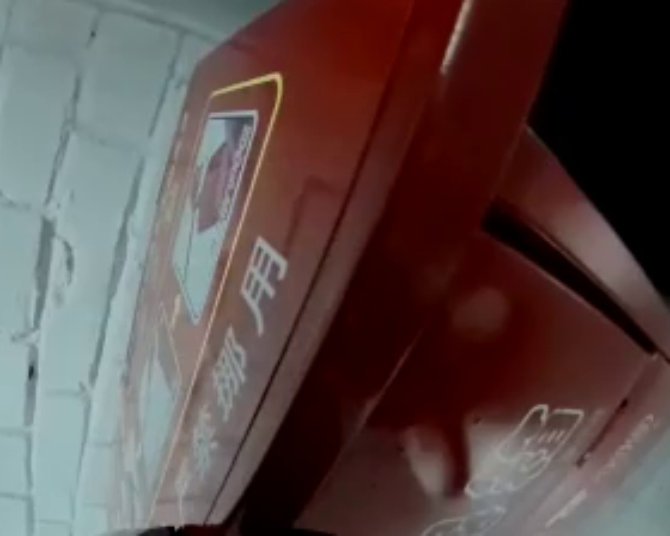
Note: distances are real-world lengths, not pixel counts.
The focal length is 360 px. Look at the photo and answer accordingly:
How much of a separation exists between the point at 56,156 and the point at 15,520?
18.31 inches

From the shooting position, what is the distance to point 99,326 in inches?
10.23

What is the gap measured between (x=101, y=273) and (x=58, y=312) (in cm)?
5.2

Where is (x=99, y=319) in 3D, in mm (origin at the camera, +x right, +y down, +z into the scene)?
(-195, 36, 258)

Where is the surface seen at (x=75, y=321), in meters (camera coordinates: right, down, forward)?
(-0.213, 0.036, 0.248)

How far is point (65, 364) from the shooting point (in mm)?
254

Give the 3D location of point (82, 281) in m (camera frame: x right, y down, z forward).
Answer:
(-0.196, 0.002, 0.242)

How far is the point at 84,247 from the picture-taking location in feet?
0.773

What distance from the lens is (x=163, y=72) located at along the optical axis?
22.1 cm

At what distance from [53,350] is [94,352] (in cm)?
3.7

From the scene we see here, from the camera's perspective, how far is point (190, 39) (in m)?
0.221

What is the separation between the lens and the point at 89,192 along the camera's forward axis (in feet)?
0.739

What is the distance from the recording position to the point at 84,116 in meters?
0.208

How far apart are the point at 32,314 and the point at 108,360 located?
80mm

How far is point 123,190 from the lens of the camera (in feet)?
0.776

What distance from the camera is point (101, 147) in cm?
21.9
